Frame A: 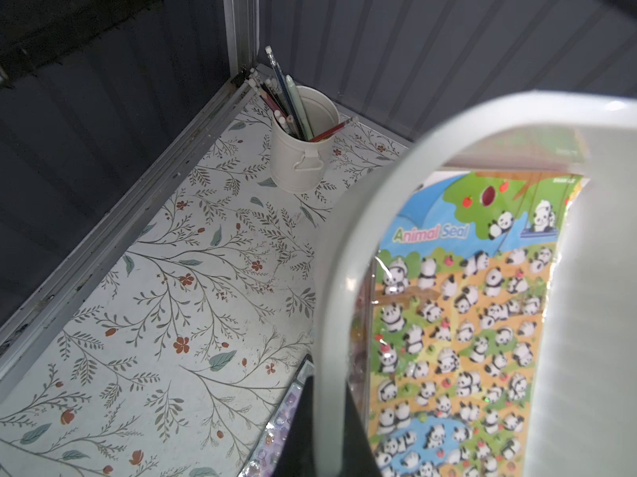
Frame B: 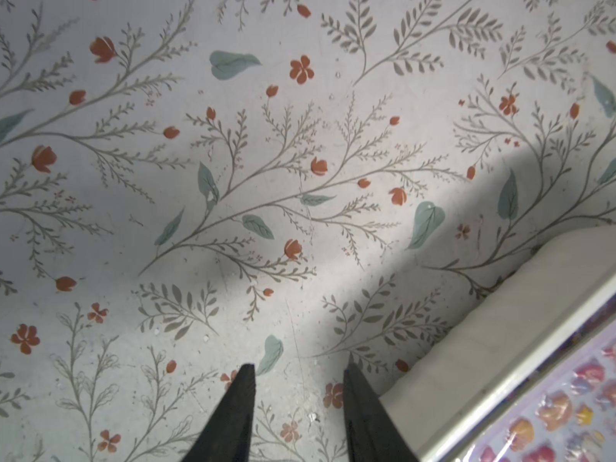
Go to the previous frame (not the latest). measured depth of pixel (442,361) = 0.117 m.
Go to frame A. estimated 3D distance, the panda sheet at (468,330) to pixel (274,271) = 0.293 m.
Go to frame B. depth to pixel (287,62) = 0.167 m.
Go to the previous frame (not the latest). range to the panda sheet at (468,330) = 0.118 m.
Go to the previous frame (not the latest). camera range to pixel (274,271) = 0.381 m.
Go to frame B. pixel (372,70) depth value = 0.171 m.
